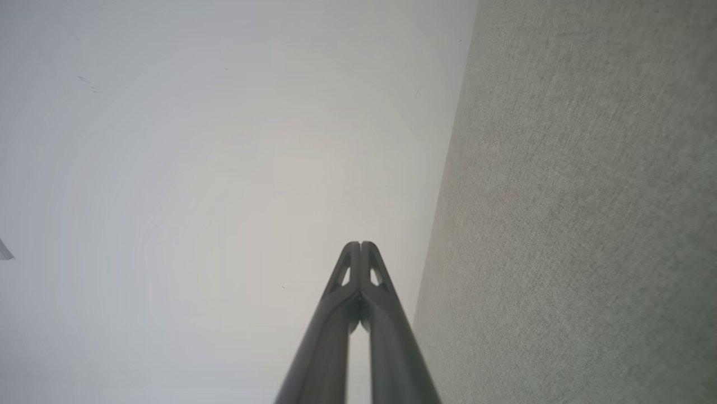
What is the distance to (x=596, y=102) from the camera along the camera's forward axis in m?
0.138

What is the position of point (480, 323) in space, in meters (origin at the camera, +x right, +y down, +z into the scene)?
(0.115, 0.114, 0.261)

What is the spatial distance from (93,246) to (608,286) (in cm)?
81.0

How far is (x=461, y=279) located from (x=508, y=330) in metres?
0.092

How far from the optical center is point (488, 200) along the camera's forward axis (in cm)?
24.8

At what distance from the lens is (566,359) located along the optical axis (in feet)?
0.518

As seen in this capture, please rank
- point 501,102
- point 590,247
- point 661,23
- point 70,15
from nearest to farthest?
1. point 661,23
2. point 590,247
3. point 501,102
4. point 70,15

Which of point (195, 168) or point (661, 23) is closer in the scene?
point (661, 23)

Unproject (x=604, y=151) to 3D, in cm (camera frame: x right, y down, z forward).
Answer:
(12.2, -2.6, 13.4)

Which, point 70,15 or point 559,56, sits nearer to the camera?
point 559,56

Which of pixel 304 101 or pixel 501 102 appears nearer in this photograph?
pixel 501 102

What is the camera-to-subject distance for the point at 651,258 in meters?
0.113

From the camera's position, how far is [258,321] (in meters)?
0.701

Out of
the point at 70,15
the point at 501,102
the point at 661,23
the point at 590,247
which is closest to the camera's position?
the point at 661,23

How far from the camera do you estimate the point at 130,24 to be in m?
0.409

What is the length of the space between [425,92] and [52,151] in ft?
2.262

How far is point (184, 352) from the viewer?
2.322 ft

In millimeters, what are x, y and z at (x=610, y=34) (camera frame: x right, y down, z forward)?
(124, -82, 129)

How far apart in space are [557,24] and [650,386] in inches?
7.73

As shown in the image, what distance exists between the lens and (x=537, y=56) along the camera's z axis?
184 mm

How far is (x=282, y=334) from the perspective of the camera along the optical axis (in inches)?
28.60

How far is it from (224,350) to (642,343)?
85.4 cm

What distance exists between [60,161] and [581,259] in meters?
0.760
